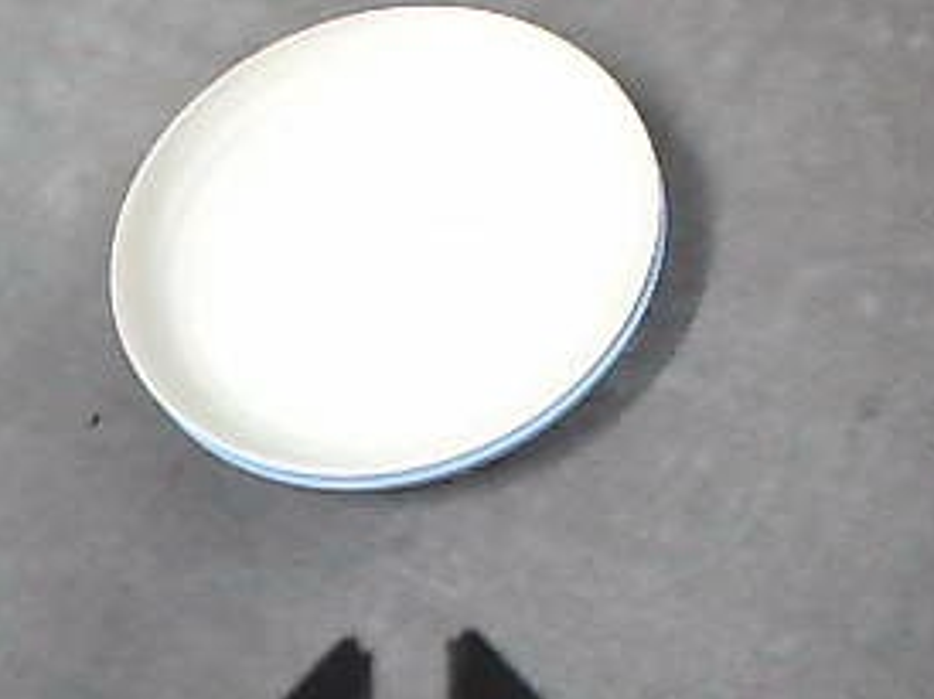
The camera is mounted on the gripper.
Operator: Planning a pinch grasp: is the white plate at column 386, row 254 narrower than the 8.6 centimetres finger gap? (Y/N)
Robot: N
